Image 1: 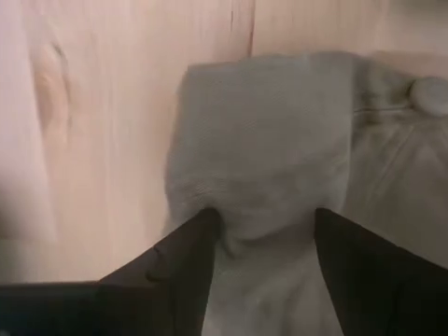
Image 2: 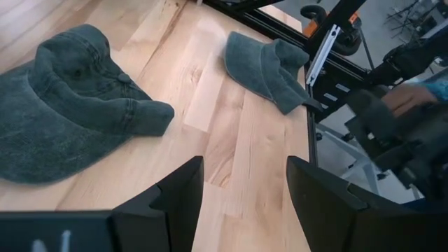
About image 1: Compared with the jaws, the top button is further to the right in the image.
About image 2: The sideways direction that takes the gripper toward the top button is left.
